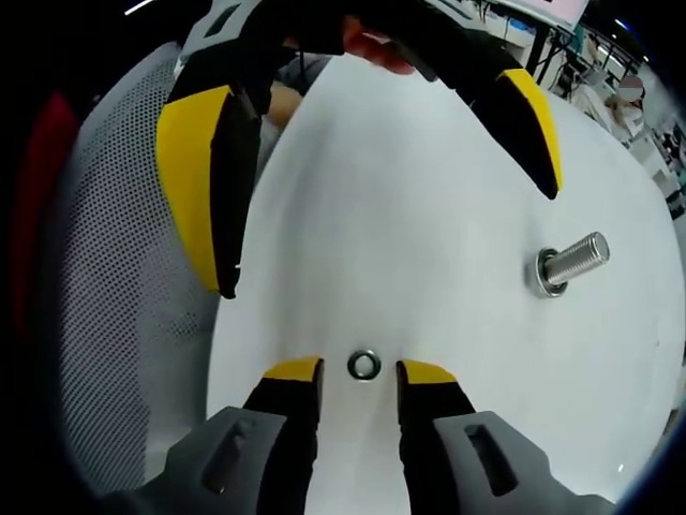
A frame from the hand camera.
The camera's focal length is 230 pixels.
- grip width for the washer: 20 millimeters.
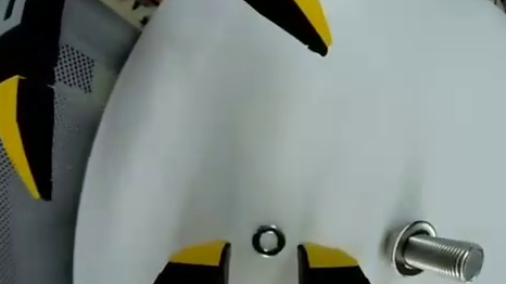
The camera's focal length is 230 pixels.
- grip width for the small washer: 19 millimeters.
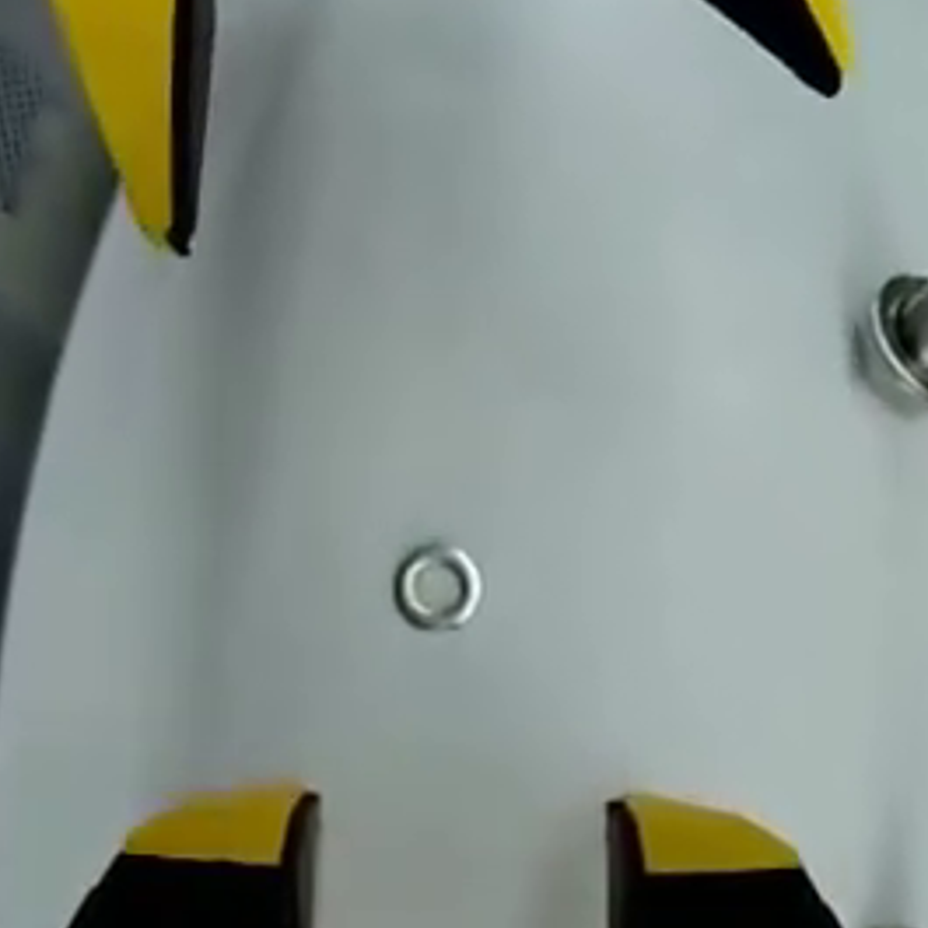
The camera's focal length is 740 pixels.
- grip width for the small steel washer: 20 millimeters.
